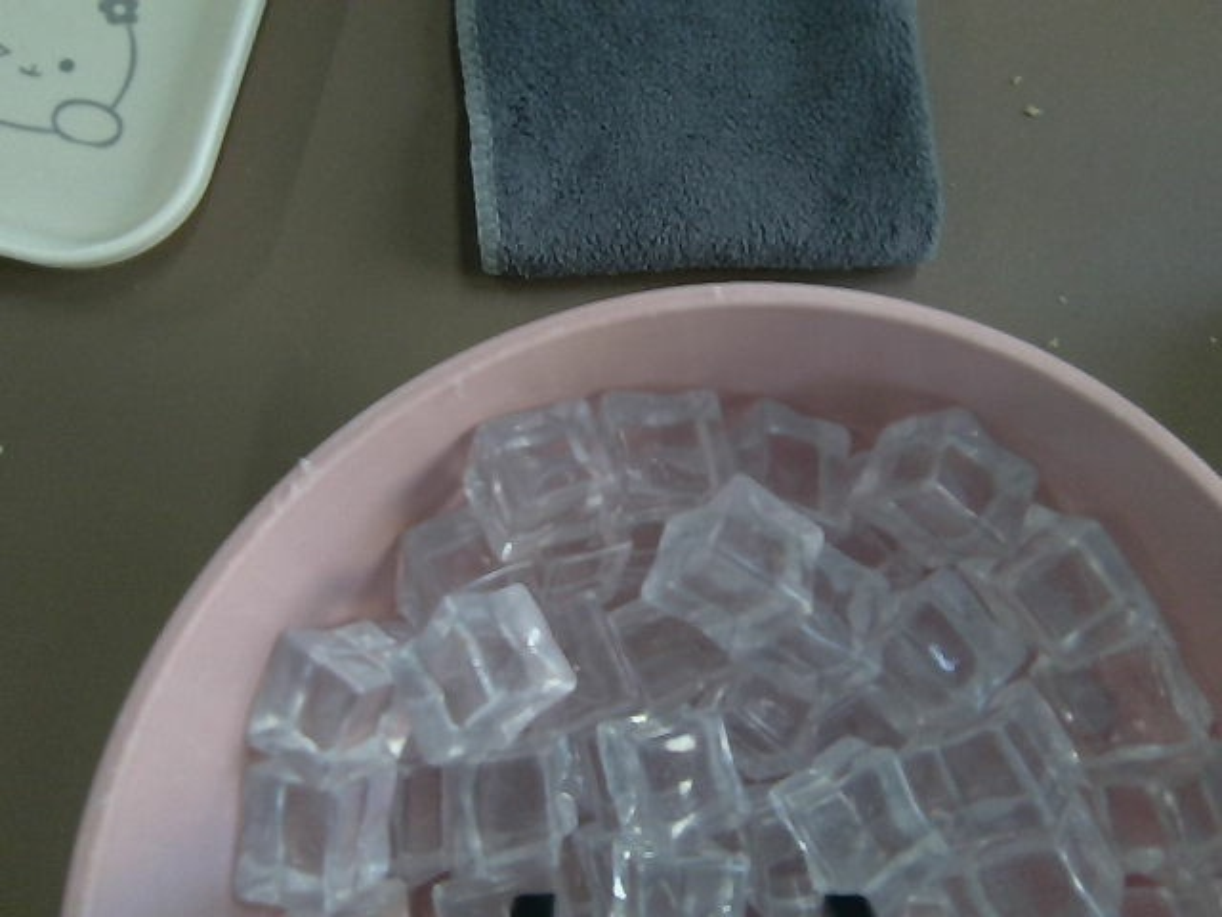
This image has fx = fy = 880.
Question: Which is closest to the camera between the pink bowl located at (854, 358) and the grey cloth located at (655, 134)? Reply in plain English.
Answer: Of the grey cloth located at (655, 134) and the pink bowl located at (854, 358), the one nearer the lens is the pink bowl.

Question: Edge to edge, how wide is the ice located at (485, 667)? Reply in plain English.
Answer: In reality, the ice located at (485, 667) is 0.03 meters wide.

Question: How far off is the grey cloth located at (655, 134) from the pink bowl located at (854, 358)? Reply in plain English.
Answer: From the pink bowl located at (854, 358) to the grey cloth located at (655, 134) it is 0.11 meters.

